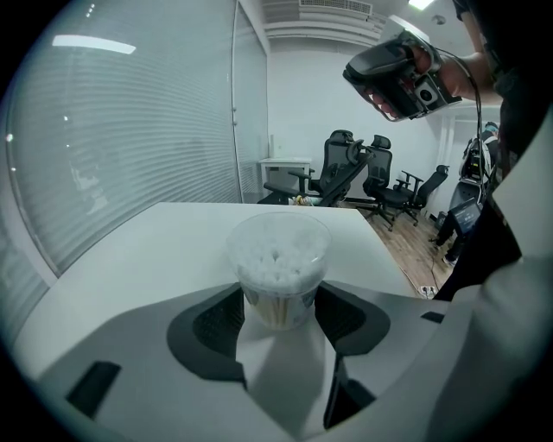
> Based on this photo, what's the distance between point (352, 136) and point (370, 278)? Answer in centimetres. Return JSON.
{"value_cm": 156.1}
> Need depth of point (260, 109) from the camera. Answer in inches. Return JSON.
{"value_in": 48.4}
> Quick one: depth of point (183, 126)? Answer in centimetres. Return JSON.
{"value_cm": 41.0}
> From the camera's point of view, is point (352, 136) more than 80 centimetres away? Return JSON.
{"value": true}
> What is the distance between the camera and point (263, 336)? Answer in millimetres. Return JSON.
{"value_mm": 84}
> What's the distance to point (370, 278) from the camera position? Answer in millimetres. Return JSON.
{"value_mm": 120}
